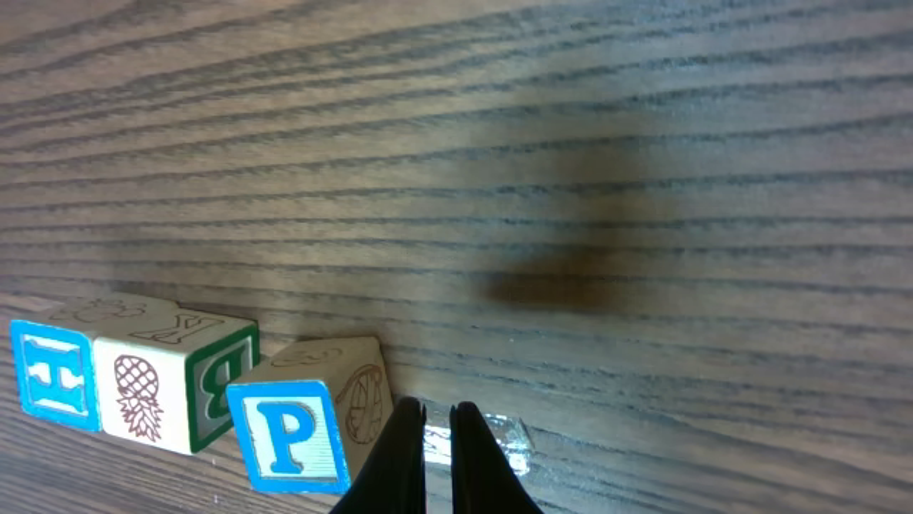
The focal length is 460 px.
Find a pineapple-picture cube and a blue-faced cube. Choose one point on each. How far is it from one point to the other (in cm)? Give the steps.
Pineapple-picture cube: at (169, 361), depth ~ 11.9 cm
Blue-faced cube: at (311, 401), depth ~ 11.0 cm
Offset across the image ~ 4.1 cm
Depth offset = 11.9 - 11.0 = 0.9 cm
Straight-line distance = sqrt(offset across the image**2 + depth offset**2) = sqrt(4.1**2 + 0.9**2) = 4.2 cm
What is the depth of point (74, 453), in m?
0.18
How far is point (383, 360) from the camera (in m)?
0.14
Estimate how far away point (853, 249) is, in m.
0.10
